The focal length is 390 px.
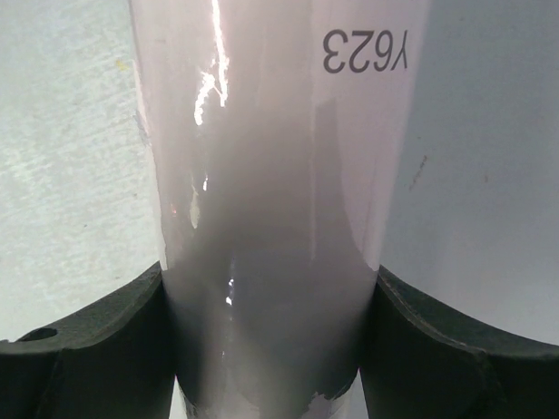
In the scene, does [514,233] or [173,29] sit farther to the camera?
[514,233]

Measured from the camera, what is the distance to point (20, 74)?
0.175m

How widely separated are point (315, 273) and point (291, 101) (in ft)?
0.113

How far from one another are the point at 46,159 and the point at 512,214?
0.216m

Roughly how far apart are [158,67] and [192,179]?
0.065ft

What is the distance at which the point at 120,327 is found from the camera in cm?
7.8

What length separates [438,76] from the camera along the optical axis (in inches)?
5.94

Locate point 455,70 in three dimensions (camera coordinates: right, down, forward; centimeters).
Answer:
(6.7, -5.3, 14.9)

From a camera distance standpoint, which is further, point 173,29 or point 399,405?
point 399,405

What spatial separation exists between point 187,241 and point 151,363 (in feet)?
0.126

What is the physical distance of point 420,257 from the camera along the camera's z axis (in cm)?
17.9

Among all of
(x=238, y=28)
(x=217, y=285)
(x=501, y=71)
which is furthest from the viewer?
(x=501, y=71)

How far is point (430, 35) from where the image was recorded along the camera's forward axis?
147 mm

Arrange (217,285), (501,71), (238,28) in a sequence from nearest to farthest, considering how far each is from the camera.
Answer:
(238,28)
(217,285)
(501,71)

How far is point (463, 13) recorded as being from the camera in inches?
5.60

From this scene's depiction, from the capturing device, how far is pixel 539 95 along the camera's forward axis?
14.8 centimetres

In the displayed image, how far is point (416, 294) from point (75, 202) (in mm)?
170

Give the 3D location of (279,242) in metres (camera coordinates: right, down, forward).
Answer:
(0.000, 0.006, 0.073)

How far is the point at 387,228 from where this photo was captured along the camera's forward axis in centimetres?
17.6

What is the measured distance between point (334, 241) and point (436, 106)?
104mm

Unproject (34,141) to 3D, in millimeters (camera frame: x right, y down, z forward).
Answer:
(-118, -33, 187)

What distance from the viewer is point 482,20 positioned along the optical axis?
0.142m

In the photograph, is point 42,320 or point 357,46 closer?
point 357,46
